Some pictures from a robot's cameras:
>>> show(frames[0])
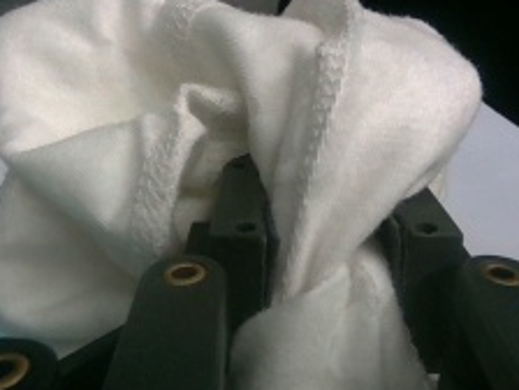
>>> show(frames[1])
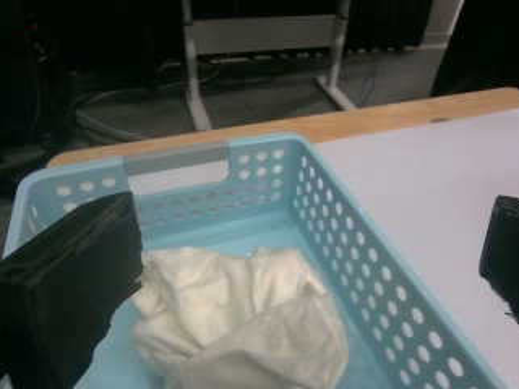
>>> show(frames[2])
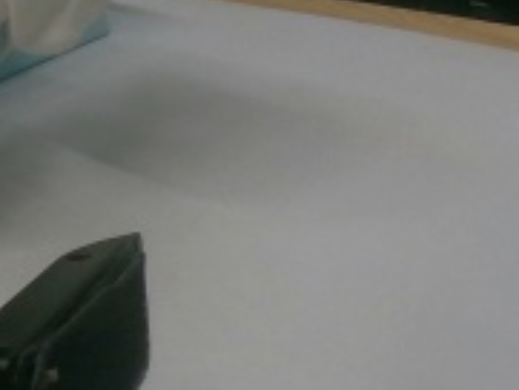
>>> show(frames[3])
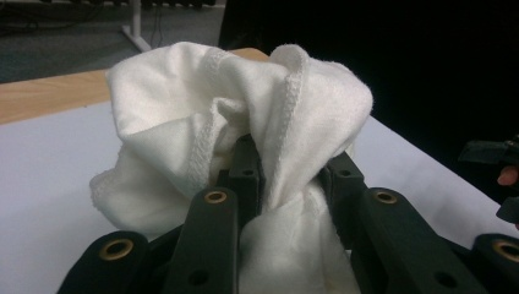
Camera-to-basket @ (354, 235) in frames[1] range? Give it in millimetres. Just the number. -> 239
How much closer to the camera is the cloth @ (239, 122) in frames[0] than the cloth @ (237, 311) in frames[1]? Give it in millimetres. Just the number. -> 106
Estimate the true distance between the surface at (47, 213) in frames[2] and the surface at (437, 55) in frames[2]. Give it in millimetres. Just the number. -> 269
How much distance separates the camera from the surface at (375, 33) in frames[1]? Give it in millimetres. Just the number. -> 2343
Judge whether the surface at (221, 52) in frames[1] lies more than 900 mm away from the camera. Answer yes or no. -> Yes.
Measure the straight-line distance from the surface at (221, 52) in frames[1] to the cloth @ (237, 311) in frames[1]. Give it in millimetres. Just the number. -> 2028
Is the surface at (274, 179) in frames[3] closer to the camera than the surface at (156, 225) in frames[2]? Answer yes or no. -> Yes.
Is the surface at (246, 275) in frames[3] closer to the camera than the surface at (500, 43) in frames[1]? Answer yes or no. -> Yes.
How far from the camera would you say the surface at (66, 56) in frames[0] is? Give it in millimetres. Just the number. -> 103
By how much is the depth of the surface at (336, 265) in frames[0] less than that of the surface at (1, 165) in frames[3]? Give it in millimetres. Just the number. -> 151
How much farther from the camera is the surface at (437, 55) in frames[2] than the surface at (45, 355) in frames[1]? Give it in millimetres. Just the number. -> 363
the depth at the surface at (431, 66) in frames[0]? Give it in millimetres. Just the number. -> 83
